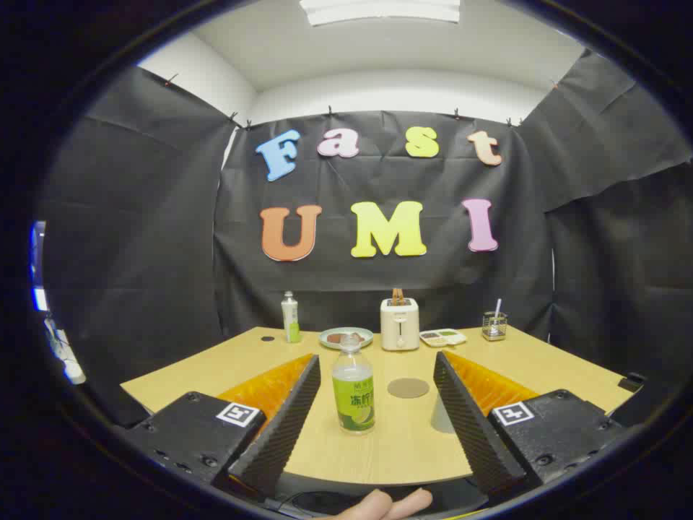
camera depth of the spot at pixel (x=546, y=295): 35 inches
the spot at pixel (x=216, y=209) depth from viewpoint: 41 inches
sensor-to-spot at pixel (x=445, y=152) distance: 42 inches
sensor-to-spot at pixel (x=567, y=232) distance: 30 inches
the spot at pixel (x=463, y=186) observed depth: 40 inches
the spot at pixel (x=328, y=269) / the spot at pixel (x=546, y=295) distance: 46 inches
